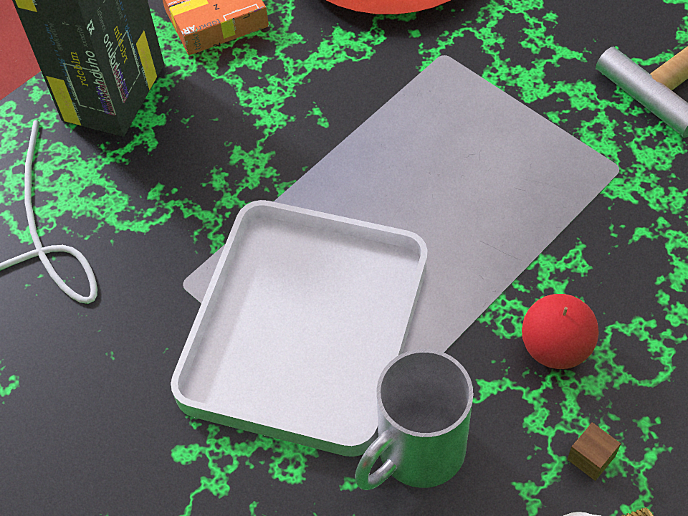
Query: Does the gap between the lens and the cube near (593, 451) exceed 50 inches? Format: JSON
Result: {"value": false}
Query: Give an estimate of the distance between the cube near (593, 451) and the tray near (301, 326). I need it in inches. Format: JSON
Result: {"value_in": 10.3}
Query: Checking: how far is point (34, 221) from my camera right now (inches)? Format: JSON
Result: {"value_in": 40.0}
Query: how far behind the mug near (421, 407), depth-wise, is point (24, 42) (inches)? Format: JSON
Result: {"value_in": 57.2}
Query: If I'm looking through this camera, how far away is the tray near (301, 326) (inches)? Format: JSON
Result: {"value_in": 37.2}
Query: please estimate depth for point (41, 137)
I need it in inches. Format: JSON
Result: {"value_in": 42.2}
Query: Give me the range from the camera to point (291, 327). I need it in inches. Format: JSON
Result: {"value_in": 37.2}
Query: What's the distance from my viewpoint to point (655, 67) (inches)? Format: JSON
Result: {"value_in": 42.7}
